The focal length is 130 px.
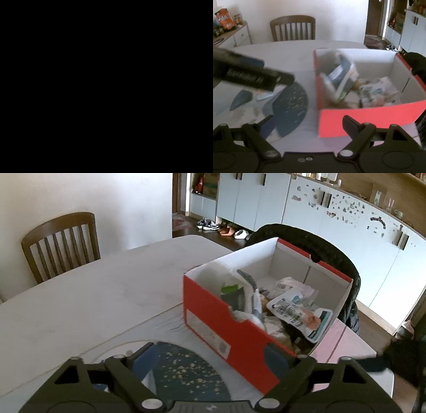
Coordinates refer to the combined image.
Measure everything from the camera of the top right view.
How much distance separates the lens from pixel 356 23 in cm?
119.1

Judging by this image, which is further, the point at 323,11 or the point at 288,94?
the point at 323,11

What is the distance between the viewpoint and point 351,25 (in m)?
1.204

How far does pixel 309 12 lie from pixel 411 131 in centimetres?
124.0

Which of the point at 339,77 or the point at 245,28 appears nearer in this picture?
the point at 339,77

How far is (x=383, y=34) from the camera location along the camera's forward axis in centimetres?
263.9

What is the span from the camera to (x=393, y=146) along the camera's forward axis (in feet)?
0.188

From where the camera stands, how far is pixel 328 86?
0.863 feet

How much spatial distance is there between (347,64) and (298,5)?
1.082 meters

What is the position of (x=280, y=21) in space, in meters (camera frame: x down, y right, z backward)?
(-0.634, -0.367, -1.089)

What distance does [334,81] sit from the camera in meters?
0.267

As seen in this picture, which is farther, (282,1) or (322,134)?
(282,1)

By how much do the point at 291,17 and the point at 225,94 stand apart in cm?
101.1

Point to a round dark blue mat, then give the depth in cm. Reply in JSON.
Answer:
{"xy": [290, 109], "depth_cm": 32.8}

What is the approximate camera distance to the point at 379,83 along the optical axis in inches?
11.85

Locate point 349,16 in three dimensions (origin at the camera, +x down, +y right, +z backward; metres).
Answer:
(-0.718, 0.314, -1.140)

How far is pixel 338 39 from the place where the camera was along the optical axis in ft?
4.304

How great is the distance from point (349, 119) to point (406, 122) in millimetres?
266
